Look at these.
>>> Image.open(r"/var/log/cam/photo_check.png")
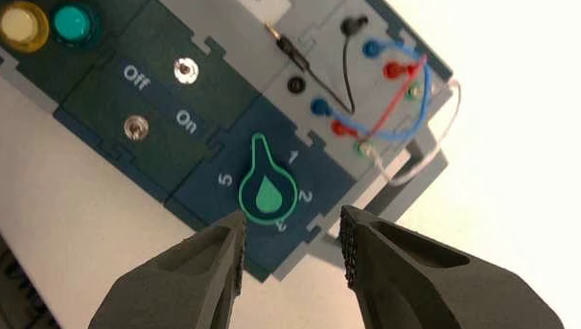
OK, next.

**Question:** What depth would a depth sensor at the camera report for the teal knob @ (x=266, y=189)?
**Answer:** approx. 0.285 meters

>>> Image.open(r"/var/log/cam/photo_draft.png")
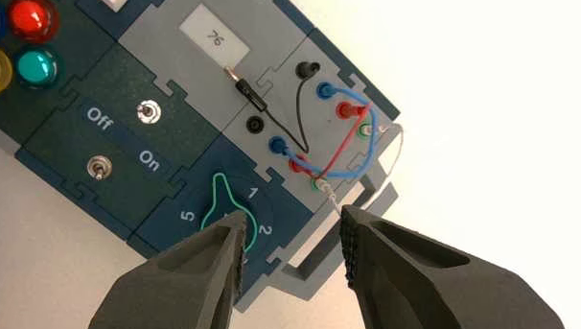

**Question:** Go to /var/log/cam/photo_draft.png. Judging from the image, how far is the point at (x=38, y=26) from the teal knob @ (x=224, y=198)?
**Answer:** approx. 0.171 meters

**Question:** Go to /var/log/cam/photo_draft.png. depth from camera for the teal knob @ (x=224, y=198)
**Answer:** approx. 0.293 meters

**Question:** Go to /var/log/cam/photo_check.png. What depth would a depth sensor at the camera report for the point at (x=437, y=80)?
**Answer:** approx. 0.311 meters

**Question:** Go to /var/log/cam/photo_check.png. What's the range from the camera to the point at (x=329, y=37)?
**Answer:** approx. 0.292 meters

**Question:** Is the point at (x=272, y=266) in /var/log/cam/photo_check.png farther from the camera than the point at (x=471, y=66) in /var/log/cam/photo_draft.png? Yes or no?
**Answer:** no

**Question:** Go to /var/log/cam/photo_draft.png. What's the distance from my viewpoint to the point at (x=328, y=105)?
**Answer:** approx. 0.323 meters

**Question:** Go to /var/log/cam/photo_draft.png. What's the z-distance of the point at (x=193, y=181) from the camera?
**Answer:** approx. 0.306 meters

